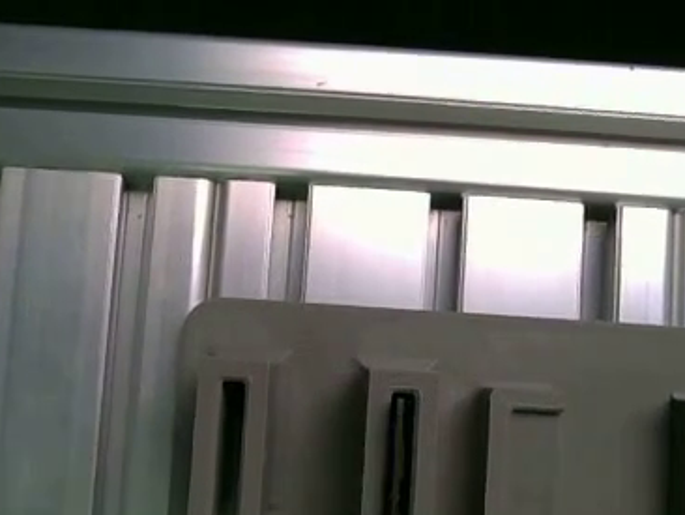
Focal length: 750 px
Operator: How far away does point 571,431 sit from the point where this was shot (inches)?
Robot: 7 inches
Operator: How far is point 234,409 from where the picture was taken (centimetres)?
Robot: 16 centimetres
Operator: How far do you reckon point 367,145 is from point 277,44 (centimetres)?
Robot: 4 centimetres
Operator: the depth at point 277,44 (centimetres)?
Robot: 20 centimetres
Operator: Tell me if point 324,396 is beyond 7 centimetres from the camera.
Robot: Yes
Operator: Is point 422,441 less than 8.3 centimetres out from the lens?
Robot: No
